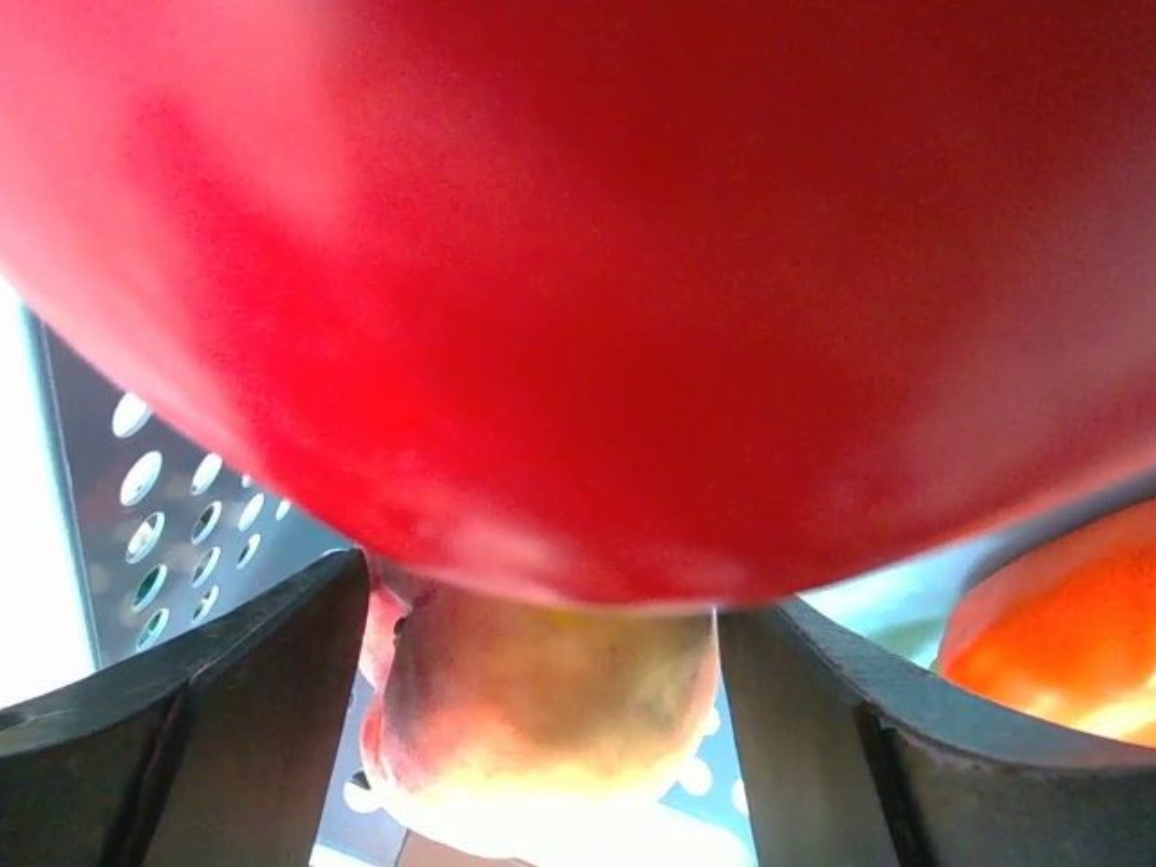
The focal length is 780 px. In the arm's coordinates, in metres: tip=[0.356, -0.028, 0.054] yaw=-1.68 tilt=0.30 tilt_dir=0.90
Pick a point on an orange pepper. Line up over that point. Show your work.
Orange pepper: at (1151, 618)
Spot straight below the gripper: (540, 565)
Error right in the image ≈ 0.106 m
Error up in the image ≈ 0.006 m (measured in the arm's xy plane; from this camera angle, the point appears below the landing spot)
Image right, in the arm's axes = (cos(yaw), sin(yaw)) = (cos(-1.68), sin(-1.68)) = (-0.109, -0.994)
Image up, in the arm's axes = (-sin(yaw), cos(yaw)) = (0.994, -0.109)
Move = error right × image right + error up × image up = 0.106 × (-0.109, -0.994) + 0.006 × (0.994, -0.109) = (-0.006, -0.106) m
Target = tip + move = (0.356, -0.028) + (-0.006, -0.106) = (0.350, -0.134) m
Length of the move = √((-0.006)² + (-0.106)²) = 0.106 m
Already lined up (within 0.02 m)? 0.106 ≥ 0.02, so no
